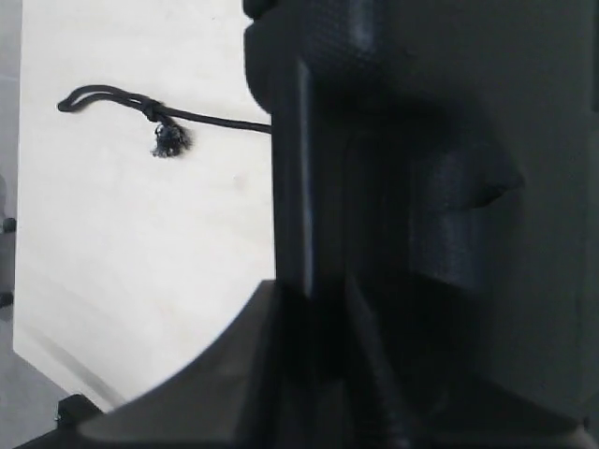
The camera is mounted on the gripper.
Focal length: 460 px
Q: farther from camera: point <210, 175> than point <23, 137>? Write 1 for yes and 0 for no.
A: 0
Q: How much more depth does point <209, 20> have than point <335, 316>?
A: 31 cm
Q: How far back from the lens is point <262, 337>?
A: 8 cm
